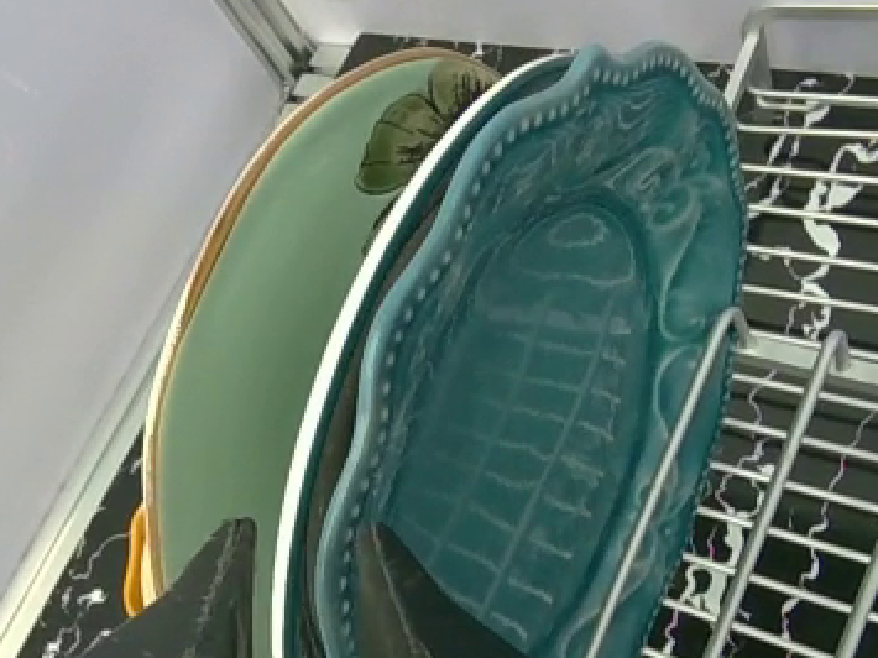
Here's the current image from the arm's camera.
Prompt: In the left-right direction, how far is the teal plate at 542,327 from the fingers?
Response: Best guess: 57 millimeters to the right.

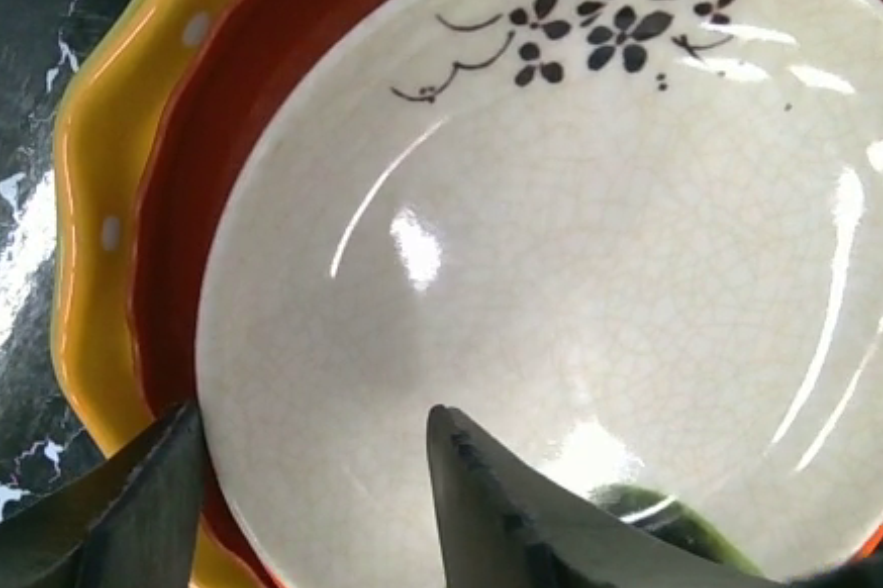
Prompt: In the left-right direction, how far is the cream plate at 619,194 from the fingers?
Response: Best guess: 56 millimeters to the right.

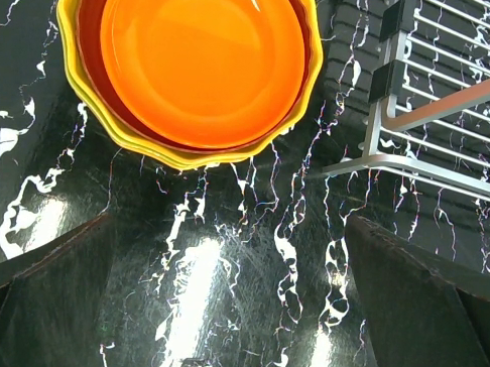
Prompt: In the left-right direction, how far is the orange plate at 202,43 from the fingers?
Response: Best guess: 26 millimeters to the left.

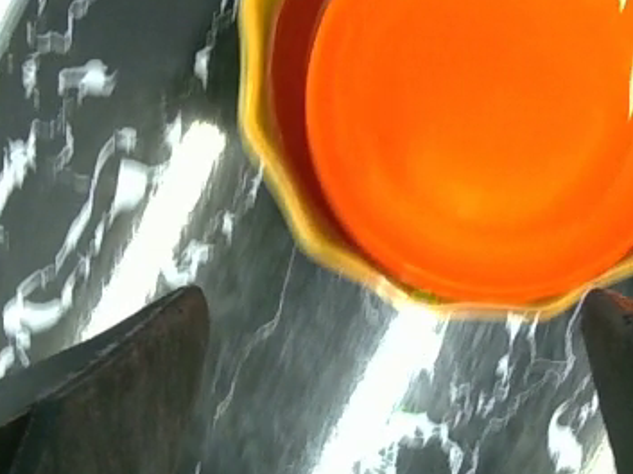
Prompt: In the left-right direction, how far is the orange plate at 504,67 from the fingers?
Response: Best guess: 38 millimeters to the right.

